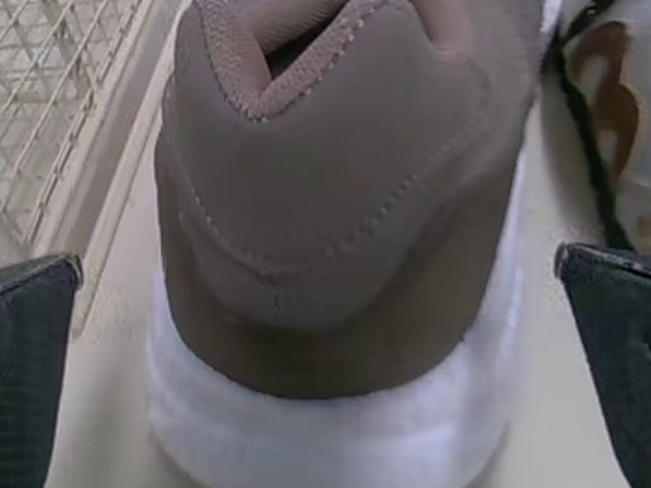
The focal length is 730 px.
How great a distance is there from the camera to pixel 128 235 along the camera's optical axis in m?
0.207

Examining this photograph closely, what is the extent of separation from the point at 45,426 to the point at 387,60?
60mm

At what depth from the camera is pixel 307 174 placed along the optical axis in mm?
88

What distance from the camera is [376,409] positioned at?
131 millimetres

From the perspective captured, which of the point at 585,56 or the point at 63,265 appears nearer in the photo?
the point at 63,265

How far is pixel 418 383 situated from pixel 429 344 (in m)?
0.015

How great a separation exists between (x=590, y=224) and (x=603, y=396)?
0.371 ft

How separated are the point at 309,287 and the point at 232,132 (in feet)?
0.073

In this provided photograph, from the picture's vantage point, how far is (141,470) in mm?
155

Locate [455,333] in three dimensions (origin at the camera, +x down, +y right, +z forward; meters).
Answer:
(0.015, 0.021, 0.123)

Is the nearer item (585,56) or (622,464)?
(622,464)

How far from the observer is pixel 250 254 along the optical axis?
93 millimetres

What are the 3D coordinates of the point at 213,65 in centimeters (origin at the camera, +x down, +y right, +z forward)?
(-2.3, -1.4, 9.1)

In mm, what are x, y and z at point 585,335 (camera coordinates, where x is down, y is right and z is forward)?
(12, 35, 101)

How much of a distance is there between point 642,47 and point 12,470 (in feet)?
0.553

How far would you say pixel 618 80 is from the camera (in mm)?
187

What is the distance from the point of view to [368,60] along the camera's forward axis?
0.084m

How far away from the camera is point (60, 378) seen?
0.092 m

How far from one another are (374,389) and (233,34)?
6.3 cm

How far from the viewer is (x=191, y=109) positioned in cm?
9.1
